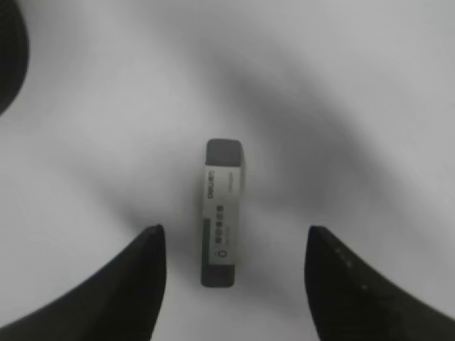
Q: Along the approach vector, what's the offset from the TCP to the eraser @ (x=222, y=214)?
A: Still 0.037 meters.
